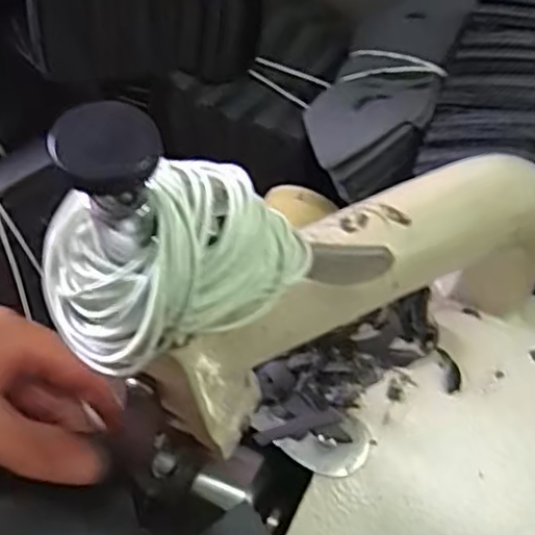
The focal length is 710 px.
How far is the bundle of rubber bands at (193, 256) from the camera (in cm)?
19.2
